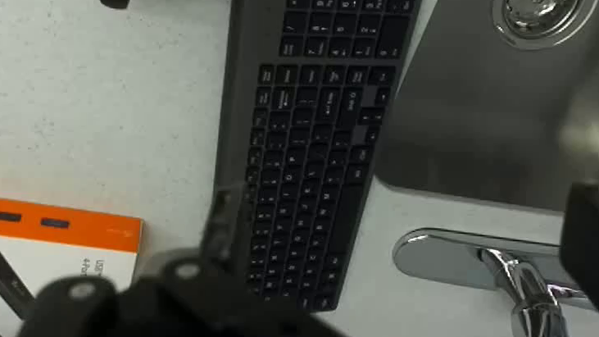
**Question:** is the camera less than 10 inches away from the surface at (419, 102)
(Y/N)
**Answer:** N

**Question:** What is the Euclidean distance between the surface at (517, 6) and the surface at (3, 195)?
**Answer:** Roughly 17.3 inches.

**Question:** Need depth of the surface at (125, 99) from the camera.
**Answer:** I'd say 17.9 inches.

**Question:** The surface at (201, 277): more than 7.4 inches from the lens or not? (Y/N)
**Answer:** N

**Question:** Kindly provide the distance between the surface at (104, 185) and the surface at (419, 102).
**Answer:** approx 10.8 inches

